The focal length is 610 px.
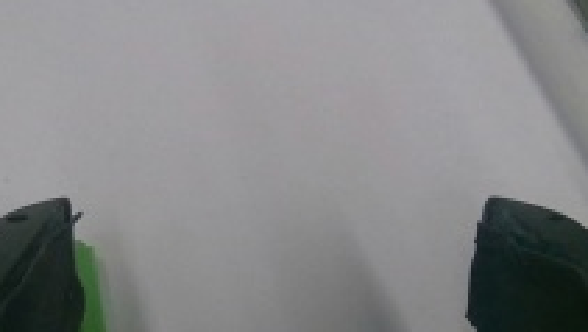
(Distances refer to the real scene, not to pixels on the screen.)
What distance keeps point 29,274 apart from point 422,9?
125 mm

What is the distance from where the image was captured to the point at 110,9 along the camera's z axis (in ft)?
0.478

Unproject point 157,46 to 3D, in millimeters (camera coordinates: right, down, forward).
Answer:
(-33, -28, 143)

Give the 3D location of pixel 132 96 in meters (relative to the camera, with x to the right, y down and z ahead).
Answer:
(-0.037, -0.016, 0.134)

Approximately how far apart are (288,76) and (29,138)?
60 millimetres

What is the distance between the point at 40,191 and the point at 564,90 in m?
0.125

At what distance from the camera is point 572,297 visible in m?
0.073

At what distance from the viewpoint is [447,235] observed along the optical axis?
0.431 feet

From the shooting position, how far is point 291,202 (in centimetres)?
12.9

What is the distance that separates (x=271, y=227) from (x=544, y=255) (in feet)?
0.192

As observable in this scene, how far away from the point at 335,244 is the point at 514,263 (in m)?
0.047

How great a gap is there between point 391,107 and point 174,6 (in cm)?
5.8

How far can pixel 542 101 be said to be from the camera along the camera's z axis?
154 millimetres

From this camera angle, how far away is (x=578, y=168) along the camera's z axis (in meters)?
0.146

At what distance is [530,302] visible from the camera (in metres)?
0.080

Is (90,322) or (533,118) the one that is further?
(533,118)

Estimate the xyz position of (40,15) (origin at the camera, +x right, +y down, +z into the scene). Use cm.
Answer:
(-6.1, -3.6, 14.1)

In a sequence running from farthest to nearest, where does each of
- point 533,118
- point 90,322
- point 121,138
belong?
point 533,118, point 121,138, point 90,322

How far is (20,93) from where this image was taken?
130mm

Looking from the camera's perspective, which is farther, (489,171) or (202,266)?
(489,171)

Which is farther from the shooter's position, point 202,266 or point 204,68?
point 204,68

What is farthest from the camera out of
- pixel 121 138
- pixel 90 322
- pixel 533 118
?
pixel 533 118

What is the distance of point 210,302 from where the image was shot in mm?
115
